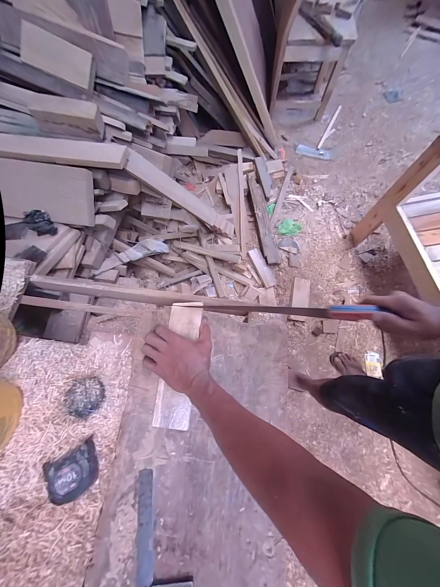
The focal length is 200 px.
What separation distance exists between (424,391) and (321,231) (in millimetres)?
1135

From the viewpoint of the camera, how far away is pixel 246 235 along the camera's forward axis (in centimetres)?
125.9

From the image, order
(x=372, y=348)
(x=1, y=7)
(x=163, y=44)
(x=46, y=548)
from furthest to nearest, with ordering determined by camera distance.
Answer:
(x=372, y=348) → (x=163, y=44) → (x=1, y=7) → (x=46, y=548)

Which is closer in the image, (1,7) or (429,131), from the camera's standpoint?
(1,7)

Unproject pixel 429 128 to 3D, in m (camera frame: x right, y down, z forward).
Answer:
(1.737, -1.367, 1.639)

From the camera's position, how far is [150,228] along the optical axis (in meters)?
1.16

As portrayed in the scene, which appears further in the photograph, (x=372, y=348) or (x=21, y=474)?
(x=372, y=348)

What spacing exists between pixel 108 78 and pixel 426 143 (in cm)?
232.5

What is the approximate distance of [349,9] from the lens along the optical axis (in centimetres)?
145.8

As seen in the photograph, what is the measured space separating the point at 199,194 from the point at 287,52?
1.10m

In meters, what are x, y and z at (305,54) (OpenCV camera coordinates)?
(0.582, -1.635, 1.348)

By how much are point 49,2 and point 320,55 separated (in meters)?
1.62

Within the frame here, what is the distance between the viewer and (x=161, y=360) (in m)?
0.40

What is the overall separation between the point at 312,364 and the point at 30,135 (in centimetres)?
164.1

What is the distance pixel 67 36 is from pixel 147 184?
50.8cm

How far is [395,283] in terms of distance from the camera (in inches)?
49.39

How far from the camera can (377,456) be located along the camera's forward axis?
38.91 inches

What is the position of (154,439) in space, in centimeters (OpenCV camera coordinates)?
(-13.6, 30.2, 40.9)

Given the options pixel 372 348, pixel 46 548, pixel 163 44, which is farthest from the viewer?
pixel 372 348

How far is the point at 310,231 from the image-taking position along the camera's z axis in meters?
1.36

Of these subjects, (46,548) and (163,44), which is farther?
(163,44)

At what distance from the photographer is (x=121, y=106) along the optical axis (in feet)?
2.58

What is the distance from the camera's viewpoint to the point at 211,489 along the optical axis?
14.96 inches
